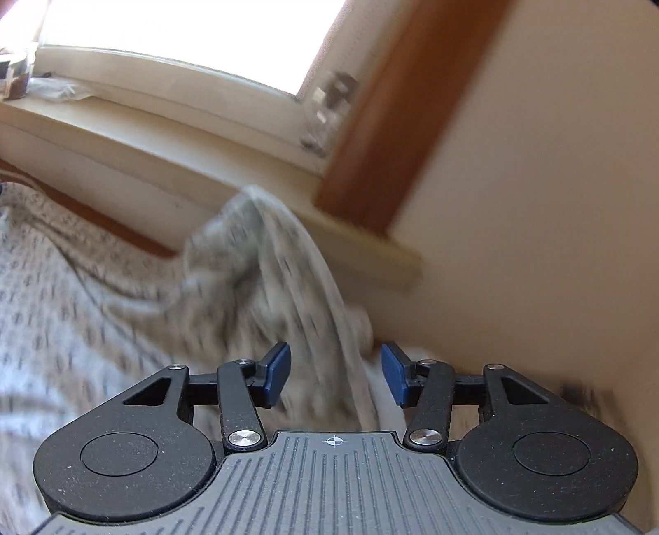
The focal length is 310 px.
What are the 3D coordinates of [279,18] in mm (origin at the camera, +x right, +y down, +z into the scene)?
(-71, -326, 274)

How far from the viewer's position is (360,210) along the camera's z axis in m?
0.290

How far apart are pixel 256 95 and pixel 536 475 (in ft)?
1.319

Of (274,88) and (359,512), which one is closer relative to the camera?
(359,512)

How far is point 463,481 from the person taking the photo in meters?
0.043

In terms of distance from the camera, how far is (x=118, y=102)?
0.984 ft

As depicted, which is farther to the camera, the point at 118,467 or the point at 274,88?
the point at 274,88

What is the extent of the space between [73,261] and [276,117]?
277 millimetres

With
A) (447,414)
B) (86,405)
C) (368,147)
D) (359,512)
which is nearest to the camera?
(359,512)

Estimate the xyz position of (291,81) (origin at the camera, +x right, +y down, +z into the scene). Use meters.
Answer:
(-0.054, -0.241, 0.314)

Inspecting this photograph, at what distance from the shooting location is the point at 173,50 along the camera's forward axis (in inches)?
11.33

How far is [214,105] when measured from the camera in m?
0.317

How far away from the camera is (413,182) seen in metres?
0.281

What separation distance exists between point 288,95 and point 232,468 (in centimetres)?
37.6

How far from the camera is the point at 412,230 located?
1.002 ft

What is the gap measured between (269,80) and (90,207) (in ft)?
0.892

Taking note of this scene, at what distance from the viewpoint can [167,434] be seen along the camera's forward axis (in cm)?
5.3

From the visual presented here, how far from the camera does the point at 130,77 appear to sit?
0.949ft

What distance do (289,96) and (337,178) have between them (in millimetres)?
144

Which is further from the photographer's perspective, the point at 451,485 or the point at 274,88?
the point at 274,88

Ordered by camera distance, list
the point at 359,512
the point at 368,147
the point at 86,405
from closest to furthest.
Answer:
the point at 359,512, the point at 86,405, the point at 368,147

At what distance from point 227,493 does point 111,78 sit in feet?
1.709

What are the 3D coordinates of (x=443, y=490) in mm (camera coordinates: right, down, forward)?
(18, 36, 41)
